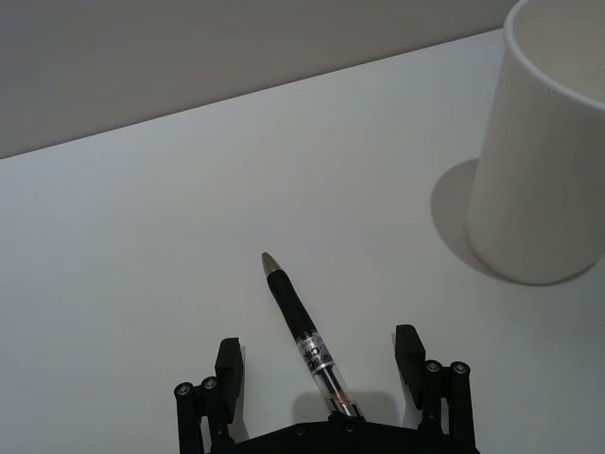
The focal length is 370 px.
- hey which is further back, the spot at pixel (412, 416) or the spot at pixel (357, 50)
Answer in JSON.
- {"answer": "spot at pixel (357, 50)"}
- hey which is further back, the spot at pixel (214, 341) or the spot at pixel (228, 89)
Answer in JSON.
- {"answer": "spot at pixel (228, 89)"}
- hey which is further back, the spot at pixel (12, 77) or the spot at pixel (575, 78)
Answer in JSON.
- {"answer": "spot at pixel (12, 77)"}
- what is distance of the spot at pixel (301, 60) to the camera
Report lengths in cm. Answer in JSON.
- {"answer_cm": 30.3}
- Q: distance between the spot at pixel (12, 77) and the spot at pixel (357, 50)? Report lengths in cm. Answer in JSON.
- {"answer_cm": 25.3}
